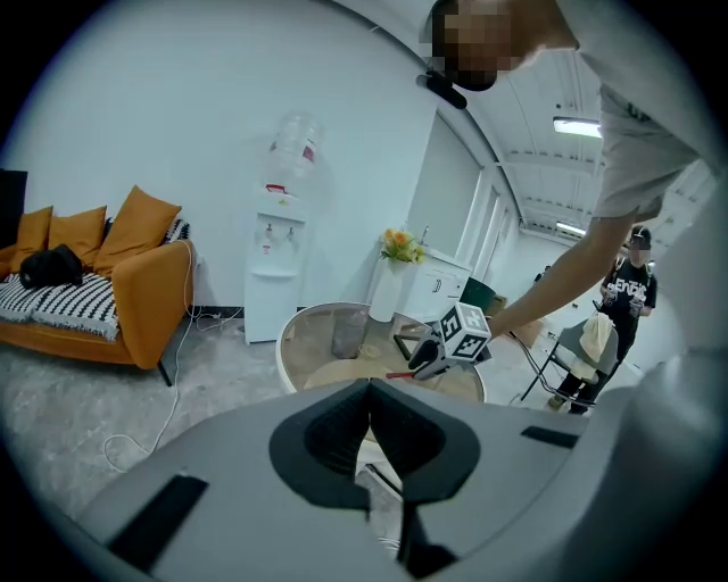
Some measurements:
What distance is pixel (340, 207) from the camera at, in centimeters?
Approximately 120.6 centimeters
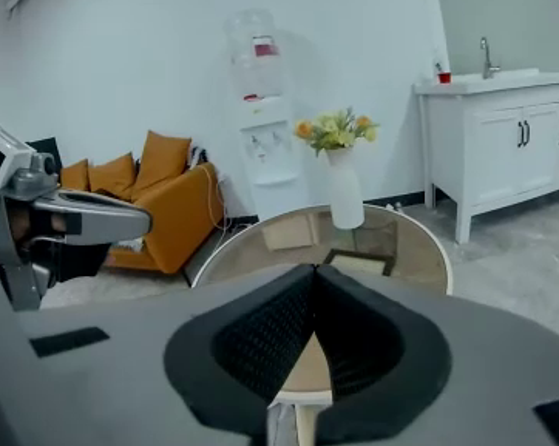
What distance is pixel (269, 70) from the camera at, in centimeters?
Approximately 100.1 centimeters
